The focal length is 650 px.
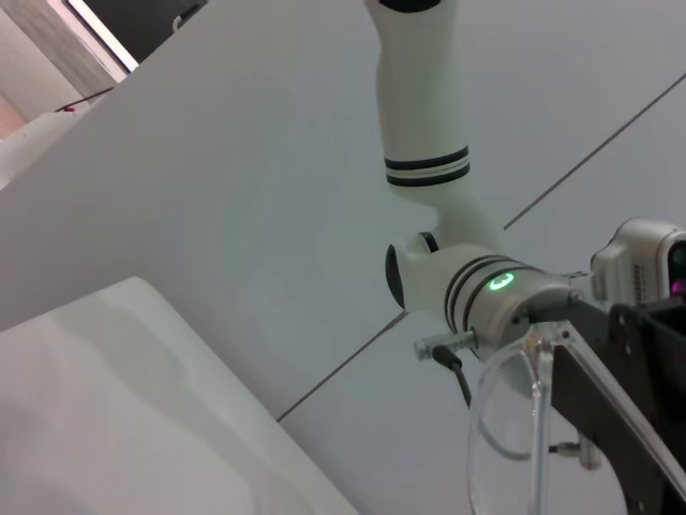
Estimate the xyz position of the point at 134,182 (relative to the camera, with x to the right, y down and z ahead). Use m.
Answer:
(-0.234, -0.082, 0.708)

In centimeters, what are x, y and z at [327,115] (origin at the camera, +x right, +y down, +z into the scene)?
(-2.5, -15.3, 69.4)

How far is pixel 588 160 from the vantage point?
2.282 ft

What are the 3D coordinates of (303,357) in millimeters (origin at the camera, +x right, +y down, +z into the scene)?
(-52, 111, 729)

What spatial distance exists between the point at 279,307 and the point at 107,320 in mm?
227

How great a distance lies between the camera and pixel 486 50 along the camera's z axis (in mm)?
681

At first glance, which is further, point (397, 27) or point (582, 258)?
point (582, 258)

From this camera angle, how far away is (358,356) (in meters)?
0.73

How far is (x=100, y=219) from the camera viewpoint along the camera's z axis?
28.07 inches

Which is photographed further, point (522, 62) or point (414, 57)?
point (522, 62)

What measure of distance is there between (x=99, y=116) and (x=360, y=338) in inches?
14.62

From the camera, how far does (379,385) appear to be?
2.402 feet

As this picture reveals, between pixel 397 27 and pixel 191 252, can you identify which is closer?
pixel 397 27

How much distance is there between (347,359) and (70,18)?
5141 mm

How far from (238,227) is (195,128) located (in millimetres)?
116

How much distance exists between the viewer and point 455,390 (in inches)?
28.77

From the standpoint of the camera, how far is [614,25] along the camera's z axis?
0.68 meters

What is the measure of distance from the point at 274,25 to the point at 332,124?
0.389ft

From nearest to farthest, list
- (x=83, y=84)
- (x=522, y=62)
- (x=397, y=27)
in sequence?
(x=397, y=27) → (x=522, y=62) → (x=83, y=84)

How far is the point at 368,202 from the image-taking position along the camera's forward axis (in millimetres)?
705

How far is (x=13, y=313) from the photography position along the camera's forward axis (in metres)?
0.73

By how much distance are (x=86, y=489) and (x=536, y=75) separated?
570 mm

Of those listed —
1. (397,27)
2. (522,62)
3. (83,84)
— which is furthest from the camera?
(83,84)
